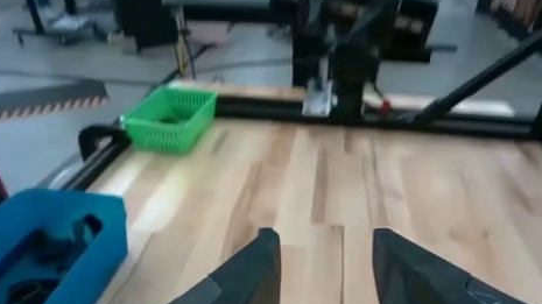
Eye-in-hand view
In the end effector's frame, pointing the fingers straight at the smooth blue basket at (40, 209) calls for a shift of 29.6cm left and 12.1cm down.
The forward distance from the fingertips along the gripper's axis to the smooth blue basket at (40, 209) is 28.7cm.
